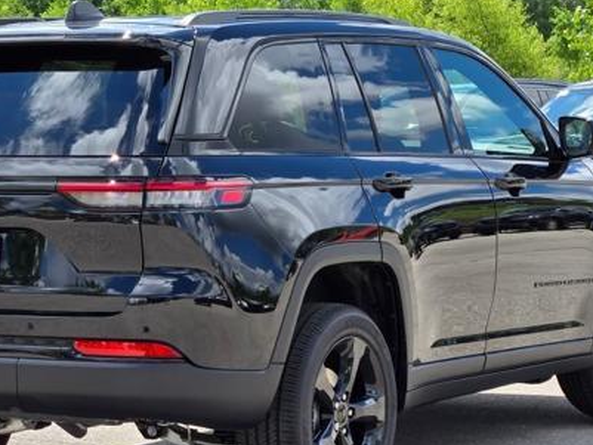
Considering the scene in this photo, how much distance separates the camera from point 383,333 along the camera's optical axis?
725cm

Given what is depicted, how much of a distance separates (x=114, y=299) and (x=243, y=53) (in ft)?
3.43

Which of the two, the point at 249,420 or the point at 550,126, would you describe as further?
the point at 550,126

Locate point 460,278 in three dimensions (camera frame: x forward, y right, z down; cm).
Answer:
(748, 63, 22)

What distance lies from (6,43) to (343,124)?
4.14 feet

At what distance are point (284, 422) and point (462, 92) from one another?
2077 mm

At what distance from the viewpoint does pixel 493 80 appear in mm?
8253

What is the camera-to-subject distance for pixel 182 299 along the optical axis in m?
6.14

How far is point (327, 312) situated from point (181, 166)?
32.4 inches

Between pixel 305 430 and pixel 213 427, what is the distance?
0.34 m

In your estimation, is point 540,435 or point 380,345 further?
point 540,435

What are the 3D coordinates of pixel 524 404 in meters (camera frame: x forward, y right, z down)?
(9.62, 1.13, 0.90)

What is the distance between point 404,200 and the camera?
7128mm

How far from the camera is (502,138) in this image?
8106 mm

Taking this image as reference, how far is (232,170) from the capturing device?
20.7ft

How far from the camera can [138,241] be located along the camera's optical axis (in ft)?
20.2

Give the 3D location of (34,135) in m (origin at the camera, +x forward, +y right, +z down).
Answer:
(6.41, -0.87, -0.29)

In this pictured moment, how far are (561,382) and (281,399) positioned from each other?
2844 mm

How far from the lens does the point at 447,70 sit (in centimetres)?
787

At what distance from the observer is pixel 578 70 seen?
43.3 meters
